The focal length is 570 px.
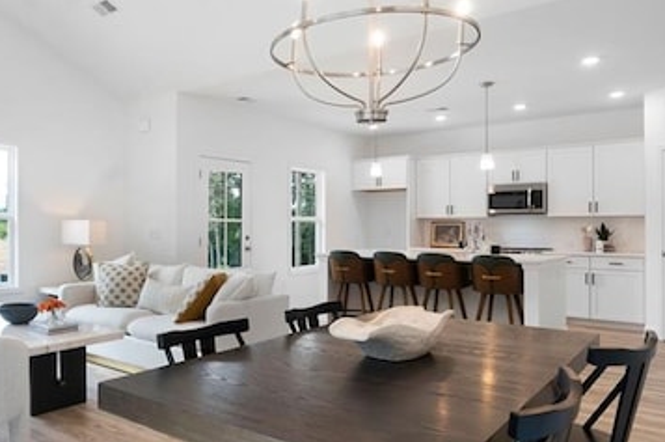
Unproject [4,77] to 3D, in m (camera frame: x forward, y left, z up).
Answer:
(5.46, 3.34, 1.47)

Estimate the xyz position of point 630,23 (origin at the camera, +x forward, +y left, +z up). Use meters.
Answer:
(4.72, -2.15, 1.45)

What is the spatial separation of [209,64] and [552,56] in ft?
10.2

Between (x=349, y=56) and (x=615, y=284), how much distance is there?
4.33 metres

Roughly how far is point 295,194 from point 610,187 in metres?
3.85

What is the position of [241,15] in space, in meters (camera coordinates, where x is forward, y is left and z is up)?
(4.86, 0.79, 1.73)

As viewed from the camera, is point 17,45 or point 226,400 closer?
point 226,400

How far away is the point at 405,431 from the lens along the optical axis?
1.35 meters

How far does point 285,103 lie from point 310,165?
1.41 meters

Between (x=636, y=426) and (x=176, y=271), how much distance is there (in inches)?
145

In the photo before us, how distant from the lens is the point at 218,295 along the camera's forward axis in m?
4.36

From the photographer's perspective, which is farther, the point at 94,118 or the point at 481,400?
the point at 94,118

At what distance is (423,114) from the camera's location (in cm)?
771

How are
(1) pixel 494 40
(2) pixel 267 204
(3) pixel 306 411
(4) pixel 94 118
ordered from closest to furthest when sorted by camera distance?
(3) pixel 306 411
(1) pixel 494 40
(4) pixel 94 118
(2) pixel 267 204

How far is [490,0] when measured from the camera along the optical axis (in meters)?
4.36

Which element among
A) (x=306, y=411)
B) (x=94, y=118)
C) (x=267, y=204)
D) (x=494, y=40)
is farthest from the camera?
(x=267, y=204)

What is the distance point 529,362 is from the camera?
6.93 feet

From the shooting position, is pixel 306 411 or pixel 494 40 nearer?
pixel 306 411

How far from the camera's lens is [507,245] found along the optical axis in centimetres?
841

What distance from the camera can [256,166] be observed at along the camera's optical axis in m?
7.33

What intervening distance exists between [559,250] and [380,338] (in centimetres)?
661

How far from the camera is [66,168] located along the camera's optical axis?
6.02 metres

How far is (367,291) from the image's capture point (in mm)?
6438
